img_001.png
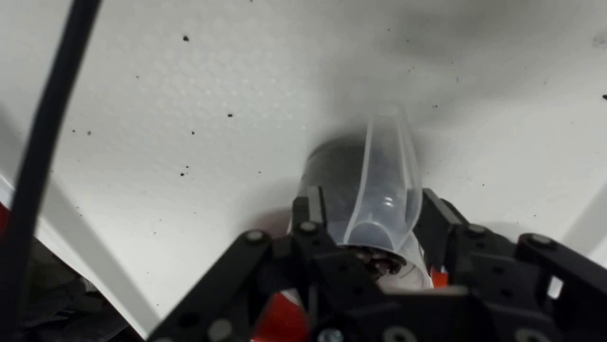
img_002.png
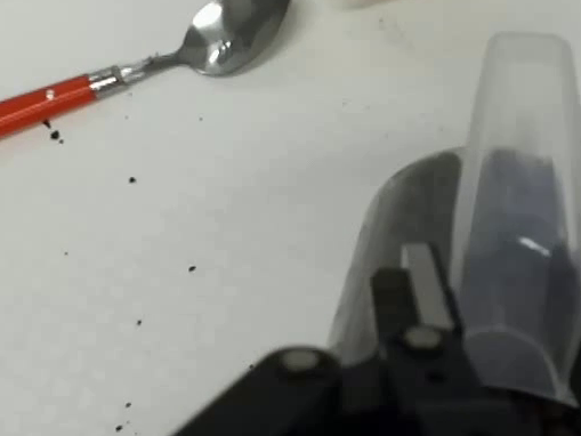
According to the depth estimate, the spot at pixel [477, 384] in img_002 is eleven centimetres from the camera.
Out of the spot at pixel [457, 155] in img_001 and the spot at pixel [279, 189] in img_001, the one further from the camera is the spot at pixel [279, 189] in img_001.
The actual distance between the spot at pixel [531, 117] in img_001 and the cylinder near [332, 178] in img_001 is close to twelve centimetres.
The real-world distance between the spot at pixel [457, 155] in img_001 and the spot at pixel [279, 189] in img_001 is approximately thirteen centimetres.
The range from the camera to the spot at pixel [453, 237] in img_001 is thirteen centimetres.
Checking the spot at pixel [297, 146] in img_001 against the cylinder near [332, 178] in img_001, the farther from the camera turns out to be the spot at pixel [297, 146] in img_001.
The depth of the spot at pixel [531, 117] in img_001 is twenty centimetres.
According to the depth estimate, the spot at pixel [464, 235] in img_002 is seventeen centimetres from the camera.
